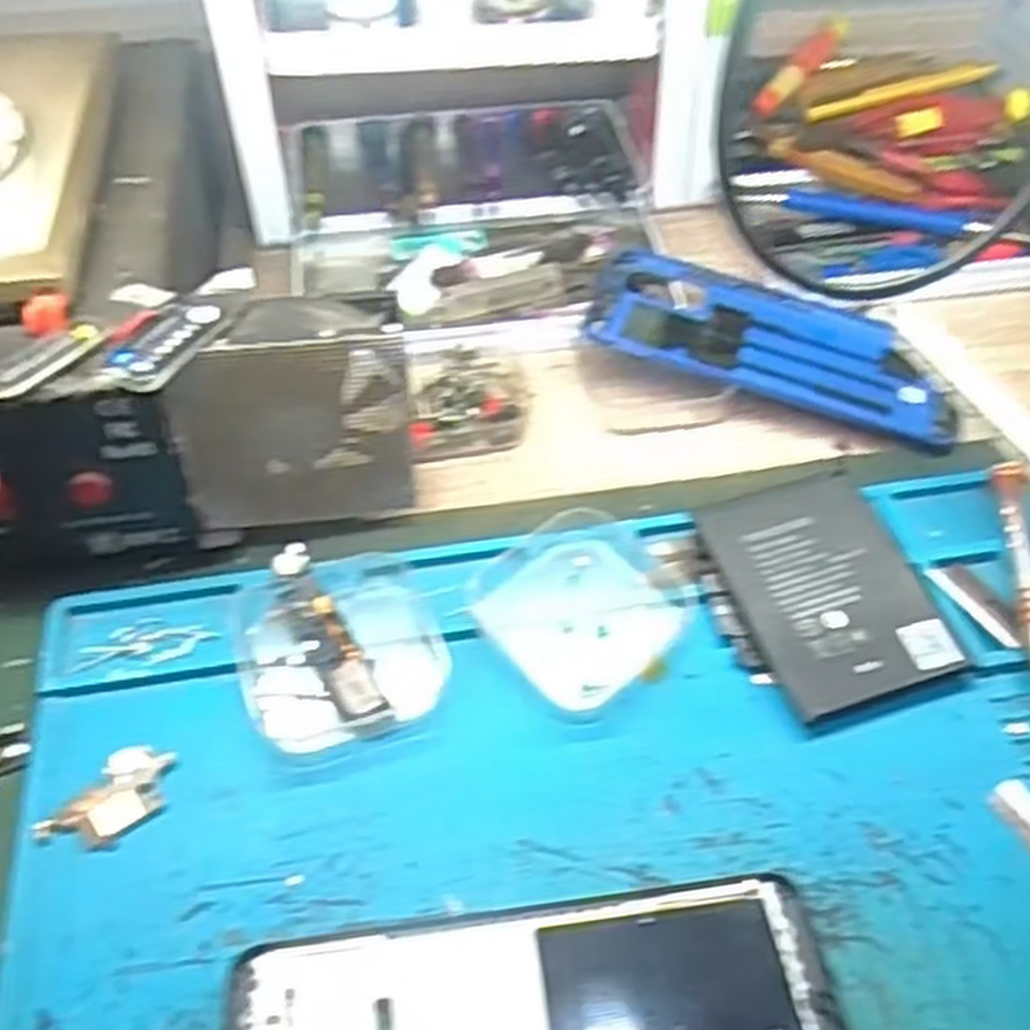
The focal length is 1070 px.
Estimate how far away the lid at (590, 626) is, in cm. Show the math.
Opposite edges: (522, 539), (637, 684)
Real size ≈ 6.4 cm
Apparent size = √((637 - 522)² + (684 - 539)²) = 185 px
Depth = focal length × real size / apparent size = 1070 × 6.4 / 185 = 37.0 cm
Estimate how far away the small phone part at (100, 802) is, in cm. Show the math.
Opposite edges: (39, 840), (143, 745)
Real size ≈ 4.3 cm
Apparent size = √((143 - 39)² + (840 - 745)²) = 141 px
Depth = focal length × real size / apparent size = 1070 × 4.3 / 141 = 32.6 cm
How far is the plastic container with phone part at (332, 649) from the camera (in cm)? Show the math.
Opposite edges: (238, 658), (451, 658)
Real size ≈ 7.1 cm
Apparent size = 451 - 238 = 213 px
Depth = focal length × real size / apparent size = 1070 × 7.1 / 213 = 35.7 cm
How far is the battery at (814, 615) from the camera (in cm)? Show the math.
Opposite edges: (767, 488), (883, 700)
Real size ≈ 8.4 cm
Apparent size = √((883 - 767)² + (700 - 488)²) = 242 px
Depth = focal length × real size / apparent size = 1070 × 8.4 / 242 = 37.1 cm
